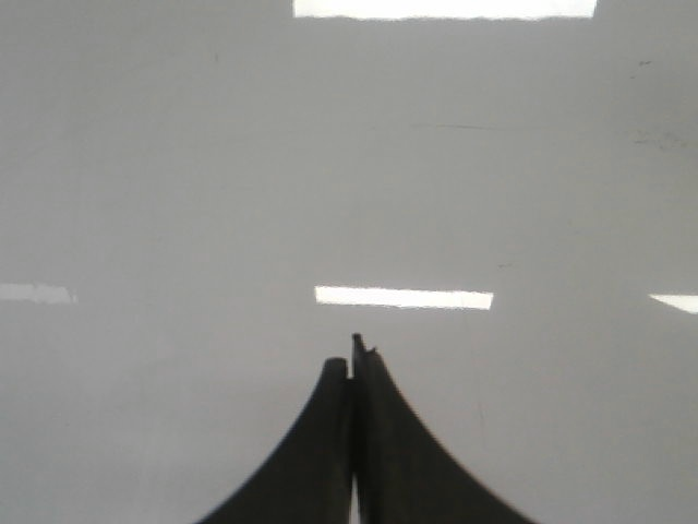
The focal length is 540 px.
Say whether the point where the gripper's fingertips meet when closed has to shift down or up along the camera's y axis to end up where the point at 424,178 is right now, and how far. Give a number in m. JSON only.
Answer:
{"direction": "up", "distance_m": 0.081}

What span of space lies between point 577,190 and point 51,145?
369 millimetres

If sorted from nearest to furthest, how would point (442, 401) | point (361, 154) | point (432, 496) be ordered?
point (432, 496), point (442, 401), point (361, 154)

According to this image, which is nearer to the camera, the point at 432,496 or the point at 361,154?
the point at 432,496

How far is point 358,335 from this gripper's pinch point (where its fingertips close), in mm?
231

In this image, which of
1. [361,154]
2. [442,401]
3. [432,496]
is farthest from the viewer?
[361,154]

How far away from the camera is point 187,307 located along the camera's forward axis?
1.187 feet

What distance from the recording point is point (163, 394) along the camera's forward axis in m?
0.352

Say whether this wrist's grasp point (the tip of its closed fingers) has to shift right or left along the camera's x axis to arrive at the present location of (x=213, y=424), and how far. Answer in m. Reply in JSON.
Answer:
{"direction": "left", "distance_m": 0.088}

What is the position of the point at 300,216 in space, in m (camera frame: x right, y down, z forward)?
(-0.031, -0.023, 0.371)

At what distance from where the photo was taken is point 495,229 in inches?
14.23

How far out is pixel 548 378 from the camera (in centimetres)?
34.1

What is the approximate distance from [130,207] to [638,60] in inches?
14.55

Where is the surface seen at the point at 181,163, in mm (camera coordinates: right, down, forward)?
(-116, -61, 382)

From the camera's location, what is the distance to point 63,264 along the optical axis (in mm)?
371

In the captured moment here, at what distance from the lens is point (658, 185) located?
1.184 feet

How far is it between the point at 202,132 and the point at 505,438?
28.9 cm

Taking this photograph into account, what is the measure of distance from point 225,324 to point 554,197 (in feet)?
0.778

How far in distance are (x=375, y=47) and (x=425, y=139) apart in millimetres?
78

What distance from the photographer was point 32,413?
1.162ft

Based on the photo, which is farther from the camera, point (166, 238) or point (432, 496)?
point (166, 238)

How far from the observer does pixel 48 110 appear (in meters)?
0.393

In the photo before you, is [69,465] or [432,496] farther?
[69,465]

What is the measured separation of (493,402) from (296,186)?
193 mm

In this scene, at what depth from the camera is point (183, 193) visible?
1.239ft

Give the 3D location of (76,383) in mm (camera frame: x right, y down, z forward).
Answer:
(-177, 88, 356)

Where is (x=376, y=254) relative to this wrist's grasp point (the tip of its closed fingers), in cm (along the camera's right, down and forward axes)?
(1.8, -2.8, 24.6)
